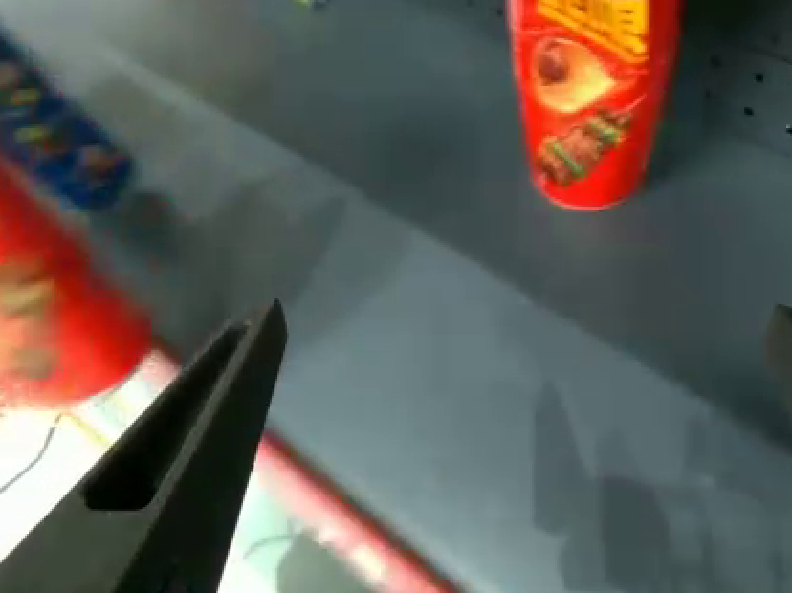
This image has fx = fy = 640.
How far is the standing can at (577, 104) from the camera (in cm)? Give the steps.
True size ≈ 6.7 cm
Opposite edges: (521, 104), (664, 104)
Size in pixels = 664 − 521 = 143 px
Distance = focal length × true size ÷ size in pixels = 640 × 6.7 ÷ 143 = 30.0 cm
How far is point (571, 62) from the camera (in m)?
0.264
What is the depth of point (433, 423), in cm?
32.2
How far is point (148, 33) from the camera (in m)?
0.477
